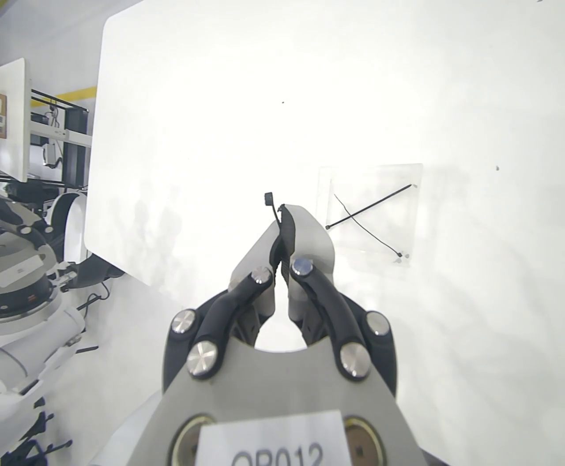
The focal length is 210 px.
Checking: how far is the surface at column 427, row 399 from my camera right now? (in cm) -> Around 20.3 cm
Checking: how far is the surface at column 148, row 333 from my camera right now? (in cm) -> Around 176.4 cm
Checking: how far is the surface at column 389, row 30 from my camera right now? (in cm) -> Around 21.0 cm
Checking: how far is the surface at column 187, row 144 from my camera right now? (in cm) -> Around 35.6 cm
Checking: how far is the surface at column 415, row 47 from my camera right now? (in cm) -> Around 20.1 cm
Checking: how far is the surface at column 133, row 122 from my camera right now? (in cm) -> Around 42.4 cm
